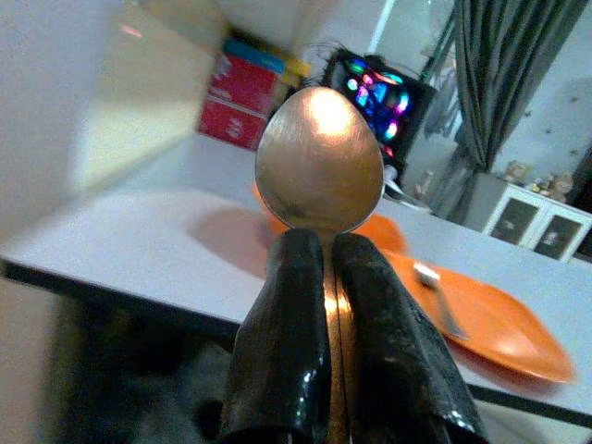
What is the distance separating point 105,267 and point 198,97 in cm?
62.8

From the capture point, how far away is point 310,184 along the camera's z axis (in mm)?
122

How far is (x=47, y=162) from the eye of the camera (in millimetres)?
324

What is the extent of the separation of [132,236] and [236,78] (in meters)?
0.69

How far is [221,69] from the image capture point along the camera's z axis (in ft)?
2.94

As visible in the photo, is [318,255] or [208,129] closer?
[318,255]

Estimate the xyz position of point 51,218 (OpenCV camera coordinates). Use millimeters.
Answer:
(-224, 0, 338)

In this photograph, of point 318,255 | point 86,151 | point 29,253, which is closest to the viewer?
point 318,255

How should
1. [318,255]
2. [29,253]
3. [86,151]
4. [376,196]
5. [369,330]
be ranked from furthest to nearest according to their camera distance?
[86,151] > [29,253] > [376,196] > [318,255] > [369,330]

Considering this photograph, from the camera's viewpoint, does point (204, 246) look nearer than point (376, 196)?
No

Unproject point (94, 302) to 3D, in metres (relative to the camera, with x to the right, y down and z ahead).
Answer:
(-0.140, 0.058, 0.256)

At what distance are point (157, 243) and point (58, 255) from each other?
0.257ft

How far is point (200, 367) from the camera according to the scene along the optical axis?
0.88m

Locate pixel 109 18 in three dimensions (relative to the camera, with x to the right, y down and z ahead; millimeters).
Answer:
(-152, -163, 300)

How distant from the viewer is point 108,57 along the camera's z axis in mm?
321

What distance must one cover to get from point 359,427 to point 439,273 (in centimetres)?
49.5

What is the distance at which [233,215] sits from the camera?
1.489ft

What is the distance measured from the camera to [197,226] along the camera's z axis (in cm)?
38.7

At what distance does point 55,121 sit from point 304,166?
0.944ft

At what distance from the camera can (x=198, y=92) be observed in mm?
799

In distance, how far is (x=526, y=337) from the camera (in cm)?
42.0

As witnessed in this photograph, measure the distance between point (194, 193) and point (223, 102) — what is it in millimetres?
515
